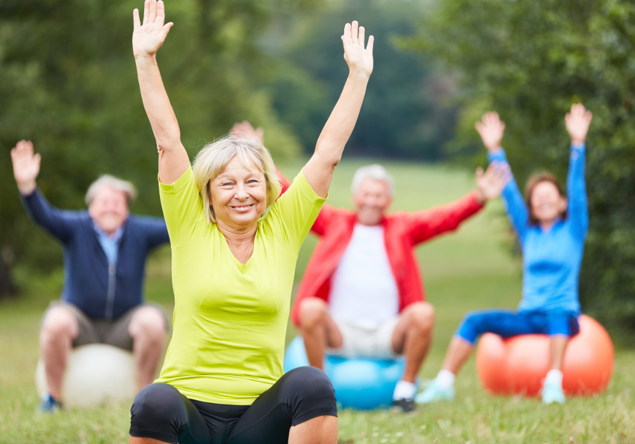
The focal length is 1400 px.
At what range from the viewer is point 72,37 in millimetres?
24922

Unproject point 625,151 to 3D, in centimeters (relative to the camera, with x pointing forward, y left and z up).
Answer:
(1528, -338, 77)

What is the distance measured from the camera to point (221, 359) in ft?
18.1

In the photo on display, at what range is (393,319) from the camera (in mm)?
10773

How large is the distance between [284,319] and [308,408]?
0.58 m

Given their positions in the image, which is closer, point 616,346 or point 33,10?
point 616,346

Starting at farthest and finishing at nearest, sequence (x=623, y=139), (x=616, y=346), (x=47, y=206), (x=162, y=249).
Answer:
1. (x=162, y=249)
2. (x=616, y=346)
3. (x=623, y=139)
4. (x=47, y=206)

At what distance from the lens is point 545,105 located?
17.2 m

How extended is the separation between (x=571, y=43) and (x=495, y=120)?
4.03 metres

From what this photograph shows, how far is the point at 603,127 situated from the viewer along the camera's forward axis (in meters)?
15.2

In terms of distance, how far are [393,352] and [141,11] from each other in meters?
17.4

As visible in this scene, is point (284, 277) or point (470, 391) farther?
point (470, 391)

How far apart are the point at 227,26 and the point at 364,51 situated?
30.2 m

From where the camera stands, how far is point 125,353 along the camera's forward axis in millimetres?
10437

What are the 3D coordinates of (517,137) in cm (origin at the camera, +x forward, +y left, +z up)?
(1945, -279, 117)

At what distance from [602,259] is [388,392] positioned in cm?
788

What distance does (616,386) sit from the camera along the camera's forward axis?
435 inches

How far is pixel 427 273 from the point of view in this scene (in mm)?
40250

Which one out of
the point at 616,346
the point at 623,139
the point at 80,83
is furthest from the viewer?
the point at 80,83

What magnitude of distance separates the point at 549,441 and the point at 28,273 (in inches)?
854

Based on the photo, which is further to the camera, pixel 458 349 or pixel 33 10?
pixel 33 10

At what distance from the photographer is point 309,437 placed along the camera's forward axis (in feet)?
17.0

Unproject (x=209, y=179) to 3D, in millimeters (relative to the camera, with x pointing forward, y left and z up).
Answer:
(5785, 446, 175)
